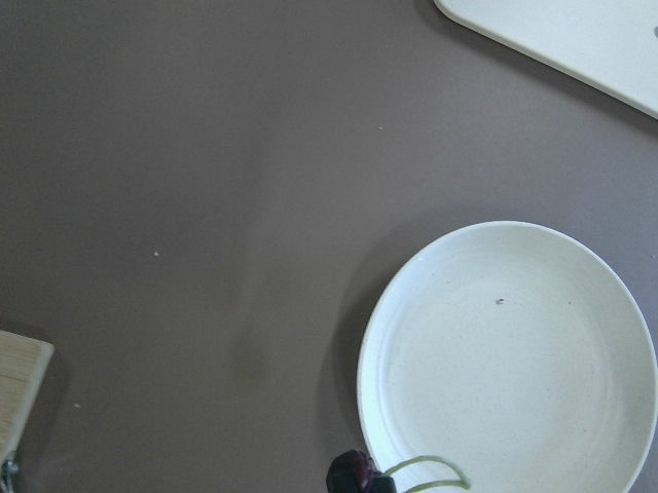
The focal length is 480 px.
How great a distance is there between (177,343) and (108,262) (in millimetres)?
65

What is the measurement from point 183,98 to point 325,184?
0.108 metres

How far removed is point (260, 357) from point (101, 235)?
12.3 centimetres

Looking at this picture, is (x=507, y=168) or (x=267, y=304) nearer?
(x=267, y=304)

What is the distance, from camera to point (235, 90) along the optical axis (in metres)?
0.319

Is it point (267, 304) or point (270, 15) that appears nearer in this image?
point (267, 304)

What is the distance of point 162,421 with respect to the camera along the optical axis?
0.929 ft

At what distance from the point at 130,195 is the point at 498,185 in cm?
24.8

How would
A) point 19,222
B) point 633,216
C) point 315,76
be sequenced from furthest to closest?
point 633,216
point 315,76
point 19,222

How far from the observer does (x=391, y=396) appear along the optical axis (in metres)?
0.301

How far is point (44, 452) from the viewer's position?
10.63 inches

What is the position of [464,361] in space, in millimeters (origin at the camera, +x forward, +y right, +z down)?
(315, 89, 74)

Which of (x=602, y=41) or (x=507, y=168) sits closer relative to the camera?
(x=507, y=168)

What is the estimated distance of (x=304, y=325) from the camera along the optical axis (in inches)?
11.98

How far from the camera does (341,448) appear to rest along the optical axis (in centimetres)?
29.7

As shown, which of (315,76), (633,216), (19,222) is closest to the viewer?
(19,222)

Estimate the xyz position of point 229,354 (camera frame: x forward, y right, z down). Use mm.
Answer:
(295, -61, 65)

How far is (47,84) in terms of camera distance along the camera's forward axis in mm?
301

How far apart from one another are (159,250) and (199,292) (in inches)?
1.42

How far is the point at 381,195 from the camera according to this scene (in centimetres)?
32.5

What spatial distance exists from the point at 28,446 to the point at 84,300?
8.6 centimetres

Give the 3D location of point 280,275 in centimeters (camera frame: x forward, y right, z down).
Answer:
(30.6, -3.2, 1.7)

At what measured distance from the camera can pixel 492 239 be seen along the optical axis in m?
0.313
